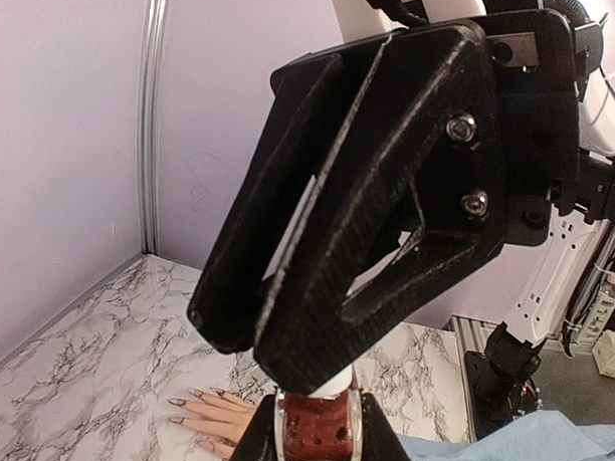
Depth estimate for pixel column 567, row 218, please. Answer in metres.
I'd say 0.335 m.
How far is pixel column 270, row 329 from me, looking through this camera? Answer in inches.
Approximately 2.3 in.
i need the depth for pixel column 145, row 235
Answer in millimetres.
Looks like 763 mm.
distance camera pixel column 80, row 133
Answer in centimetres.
The depth is 50.6 cm.
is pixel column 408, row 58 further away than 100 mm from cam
no
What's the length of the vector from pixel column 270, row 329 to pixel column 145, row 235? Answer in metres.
Approximately 0.805 m.
